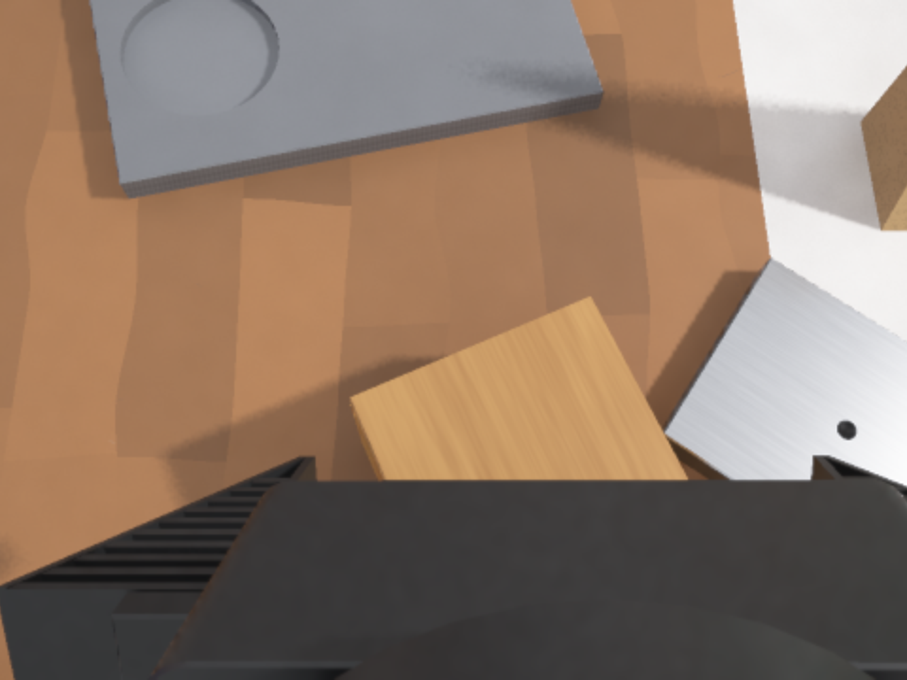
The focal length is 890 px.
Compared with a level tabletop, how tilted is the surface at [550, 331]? 0°
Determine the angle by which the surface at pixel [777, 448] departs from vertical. 90°
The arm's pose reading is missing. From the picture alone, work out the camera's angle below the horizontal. 71°
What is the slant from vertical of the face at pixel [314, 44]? 90°
